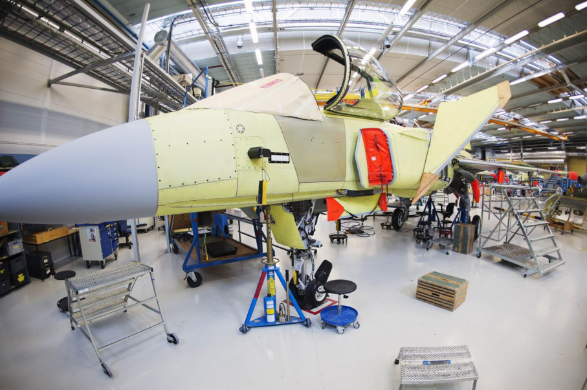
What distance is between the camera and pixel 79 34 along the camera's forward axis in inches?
158

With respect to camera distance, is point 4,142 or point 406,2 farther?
point 406,2

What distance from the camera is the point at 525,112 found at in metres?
19.4

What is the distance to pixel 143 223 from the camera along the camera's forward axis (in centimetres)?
917

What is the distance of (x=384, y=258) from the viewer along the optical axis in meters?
6.33

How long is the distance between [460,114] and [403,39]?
8716 millimetres

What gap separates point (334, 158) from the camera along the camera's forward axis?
310 cm

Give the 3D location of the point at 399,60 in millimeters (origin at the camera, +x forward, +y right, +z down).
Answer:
(11538, 4819, -6108)

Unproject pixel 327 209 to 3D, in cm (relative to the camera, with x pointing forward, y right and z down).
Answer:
(344, 46, 21)

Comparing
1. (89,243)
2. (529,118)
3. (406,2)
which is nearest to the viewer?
(89,243)

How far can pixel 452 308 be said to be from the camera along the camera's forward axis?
12.7 ft

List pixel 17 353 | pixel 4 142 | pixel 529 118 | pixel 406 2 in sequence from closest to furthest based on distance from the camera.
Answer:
pixel 17 353 < pixel 4 142 < pixel 406 2 < pixel 529 118

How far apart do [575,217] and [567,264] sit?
20.7 ft

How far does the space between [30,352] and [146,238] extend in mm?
6007

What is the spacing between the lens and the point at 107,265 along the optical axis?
600cm

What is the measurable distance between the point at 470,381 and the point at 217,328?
3046mm

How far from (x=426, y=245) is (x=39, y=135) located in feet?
33.5

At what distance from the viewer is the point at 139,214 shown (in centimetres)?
199

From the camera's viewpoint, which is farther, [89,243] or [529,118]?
[529,118]

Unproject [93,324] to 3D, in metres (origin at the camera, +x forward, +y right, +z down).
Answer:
(3.60, -3.03, 1.96)

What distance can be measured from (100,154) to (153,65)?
418 centimetres

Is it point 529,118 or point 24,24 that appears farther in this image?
point 529,118

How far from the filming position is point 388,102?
12.2ft
